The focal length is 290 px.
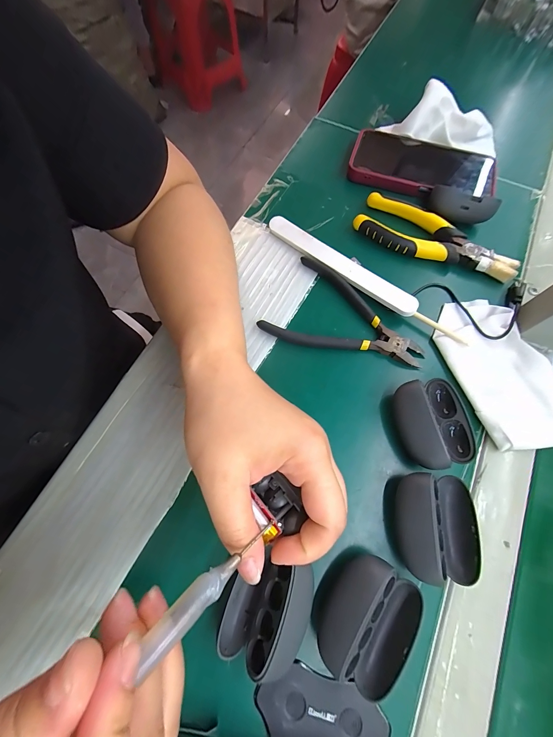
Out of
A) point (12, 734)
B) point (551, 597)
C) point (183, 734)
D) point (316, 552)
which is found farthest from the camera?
point (551, 597)

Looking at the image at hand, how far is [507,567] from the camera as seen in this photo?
0.213 meters

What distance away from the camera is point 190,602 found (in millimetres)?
124

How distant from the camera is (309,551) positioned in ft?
0.483

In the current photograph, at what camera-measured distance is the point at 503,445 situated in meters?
0.235

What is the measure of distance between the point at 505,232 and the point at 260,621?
438 mm

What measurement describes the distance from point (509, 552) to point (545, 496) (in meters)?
0.111

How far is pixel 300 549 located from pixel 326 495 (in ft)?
0.108

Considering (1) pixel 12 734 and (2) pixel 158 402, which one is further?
(2) pixel 158 402

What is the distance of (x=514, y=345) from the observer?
10.55 inches

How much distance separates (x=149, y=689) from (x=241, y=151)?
72.57 inches

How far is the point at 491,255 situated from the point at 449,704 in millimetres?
363

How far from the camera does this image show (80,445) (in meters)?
0.237

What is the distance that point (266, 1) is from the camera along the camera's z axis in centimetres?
156.7

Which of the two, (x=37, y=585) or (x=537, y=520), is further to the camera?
(x=537, y=520)

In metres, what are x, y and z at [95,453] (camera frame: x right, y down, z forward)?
(-0.144, 0.068, 0.235)

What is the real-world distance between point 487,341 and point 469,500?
5.68 inches

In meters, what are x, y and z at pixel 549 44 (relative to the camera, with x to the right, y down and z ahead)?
(0.418, -0.496, 0.451)

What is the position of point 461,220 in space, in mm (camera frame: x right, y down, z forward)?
(205, -164, 326)

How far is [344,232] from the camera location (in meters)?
0.330

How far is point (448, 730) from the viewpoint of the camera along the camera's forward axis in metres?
0.184

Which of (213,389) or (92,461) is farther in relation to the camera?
(92,461)

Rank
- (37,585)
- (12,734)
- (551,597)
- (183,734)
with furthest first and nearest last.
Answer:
(551,597)
(37,585)
(183,734)
(12,734)
